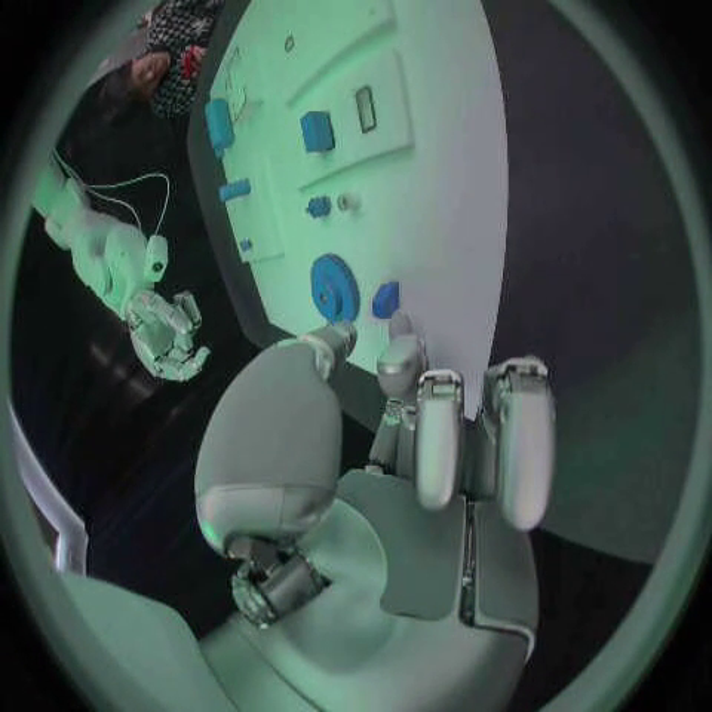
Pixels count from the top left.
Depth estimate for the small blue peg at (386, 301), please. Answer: Estimated at 14.8 centimeters.
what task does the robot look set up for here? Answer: It looks set up to pick up the blue parts and fit them into the boards on the table.
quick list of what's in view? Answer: robot hands, table, blue parts, pale boards, a person
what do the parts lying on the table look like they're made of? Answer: They look like blue plastic.
